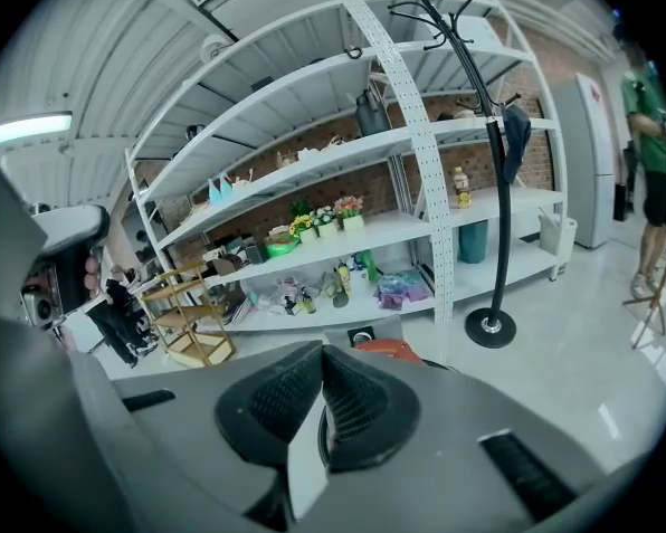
What's the distance to point [240, 115] from the camera position in inches? A rough figure will do. Reply in plain English.
Answer:
I'd say 25 in.
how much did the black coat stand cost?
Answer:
Can't tell the coat stand's price from a photo.
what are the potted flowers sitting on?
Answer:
a white metal shelf
Range to the spot at [391, 351] in inches? A rough figure will do. Reply in plain English.
Answer:
Its depth is about 16 in.
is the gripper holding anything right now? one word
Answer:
No
